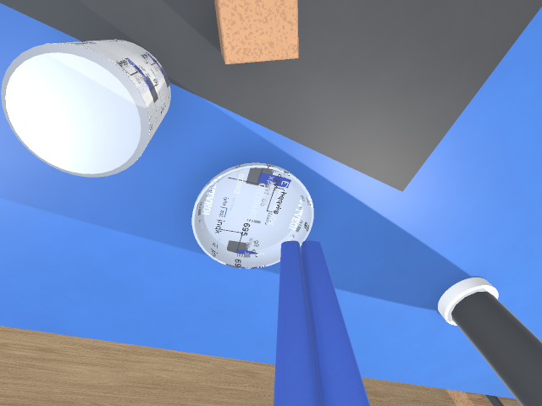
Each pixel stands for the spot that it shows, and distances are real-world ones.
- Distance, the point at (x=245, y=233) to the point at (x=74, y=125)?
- 21.3 centimetres
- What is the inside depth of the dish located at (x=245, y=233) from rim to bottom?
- 1.9 centimetres
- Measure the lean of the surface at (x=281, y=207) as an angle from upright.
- 90 deg
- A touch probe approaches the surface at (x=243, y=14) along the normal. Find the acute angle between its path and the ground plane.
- 90 deg
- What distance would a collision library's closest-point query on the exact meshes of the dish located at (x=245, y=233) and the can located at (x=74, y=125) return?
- 6.8 centimetres
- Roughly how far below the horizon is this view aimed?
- 59 deg
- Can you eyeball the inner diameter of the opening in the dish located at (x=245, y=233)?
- 12.6 centimetres
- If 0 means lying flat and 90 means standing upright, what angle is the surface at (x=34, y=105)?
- 0 deg
